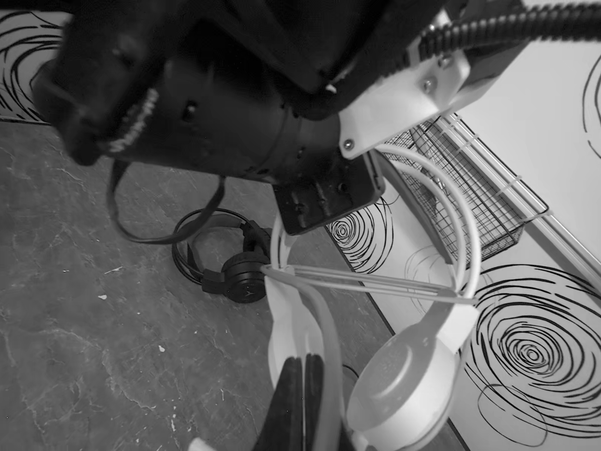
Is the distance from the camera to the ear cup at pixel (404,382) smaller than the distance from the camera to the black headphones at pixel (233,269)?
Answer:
Yes
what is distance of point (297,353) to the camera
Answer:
108 mm or so.
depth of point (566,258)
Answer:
470 mm, roughly.
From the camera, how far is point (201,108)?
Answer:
Looks like 74 mm.
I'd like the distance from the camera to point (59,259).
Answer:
I'd estimate 388 mm.
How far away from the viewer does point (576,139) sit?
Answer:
Roughly 437 mm from the viewpoint.
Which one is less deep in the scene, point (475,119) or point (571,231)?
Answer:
Point (571,231) is in front.
